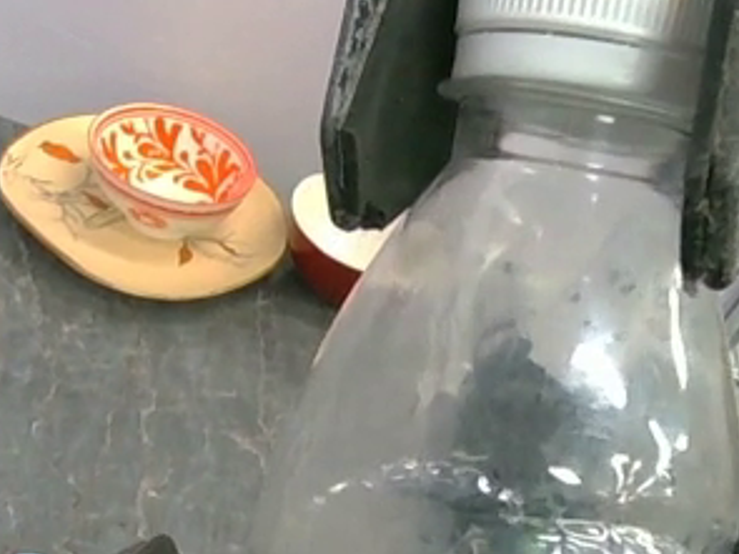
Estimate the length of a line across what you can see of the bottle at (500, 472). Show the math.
Real size: about 5.0 cm
Edge pixels: (277, 447), (735, 499)
Size in the image = sqrt((735 - 277)^2 + (499 - 447)^2) = 461 px
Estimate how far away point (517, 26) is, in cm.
10.1
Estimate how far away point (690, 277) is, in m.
0.097
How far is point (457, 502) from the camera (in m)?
0.096
